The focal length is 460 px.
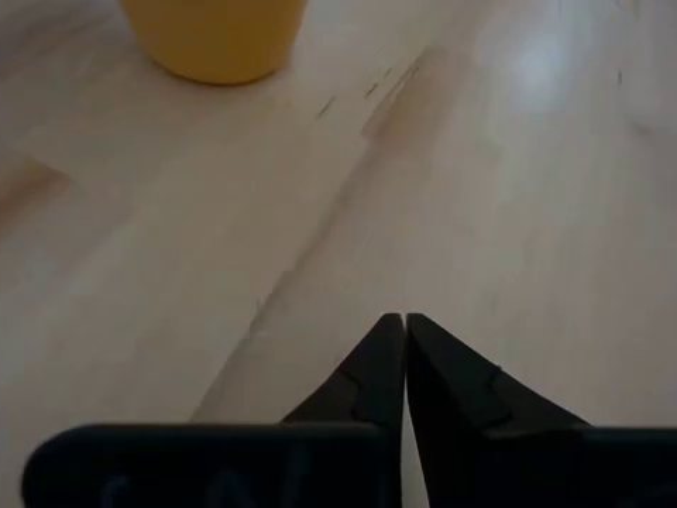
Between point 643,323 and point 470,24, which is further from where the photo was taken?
point 470,24

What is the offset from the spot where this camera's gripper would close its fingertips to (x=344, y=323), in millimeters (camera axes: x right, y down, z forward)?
(-15, -1, 17)

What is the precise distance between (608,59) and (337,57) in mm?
141

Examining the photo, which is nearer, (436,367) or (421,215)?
(436,367)

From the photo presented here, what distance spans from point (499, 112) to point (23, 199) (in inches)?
6.72

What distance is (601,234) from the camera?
158 millimetres

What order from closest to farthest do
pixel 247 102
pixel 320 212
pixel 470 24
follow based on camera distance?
pixel 320 212
pixel 247 102
pixel 470 24

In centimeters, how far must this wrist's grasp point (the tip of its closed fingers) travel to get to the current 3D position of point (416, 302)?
2.5

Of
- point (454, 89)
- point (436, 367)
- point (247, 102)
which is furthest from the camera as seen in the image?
point (454, 89)

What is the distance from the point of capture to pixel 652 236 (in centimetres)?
16.1

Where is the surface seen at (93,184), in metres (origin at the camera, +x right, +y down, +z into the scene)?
(-0.072, -0.021, 0.139)

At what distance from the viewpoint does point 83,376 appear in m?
0.110

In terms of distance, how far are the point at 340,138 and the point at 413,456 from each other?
107mm

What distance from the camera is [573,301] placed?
14.1 cm

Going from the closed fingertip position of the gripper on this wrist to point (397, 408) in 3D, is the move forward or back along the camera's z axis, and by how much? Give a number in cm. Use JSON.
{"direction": "back", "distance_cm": 4.5}

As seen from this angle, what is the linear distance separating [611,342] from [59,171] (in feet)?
0.572

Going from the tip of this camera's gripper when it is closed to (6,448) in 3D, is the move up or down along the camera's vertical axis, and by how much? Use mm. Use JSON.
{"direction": "down", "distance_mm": 21}

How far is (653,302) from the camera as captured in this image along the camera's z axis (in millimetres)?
145

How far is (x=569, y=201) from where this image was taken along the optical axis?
16.4 centimetres

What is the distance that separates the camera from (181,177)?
5.72 inches

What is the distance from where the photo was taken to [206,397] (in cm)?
11.1

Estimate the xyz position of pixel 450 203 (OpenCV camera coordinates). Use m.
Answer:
(0.039, -0.017, 0.155)

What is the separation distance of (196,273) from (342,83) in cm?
9.8

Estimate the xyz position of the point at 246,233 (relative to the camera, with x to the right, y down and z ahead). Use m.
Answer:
(-0.027, -0.006, 0.137)

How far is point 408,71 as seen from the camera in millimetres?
192

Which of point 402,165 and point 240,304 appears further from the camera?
point 402,165

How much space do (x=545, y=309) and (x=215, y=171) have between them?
0.112 metres
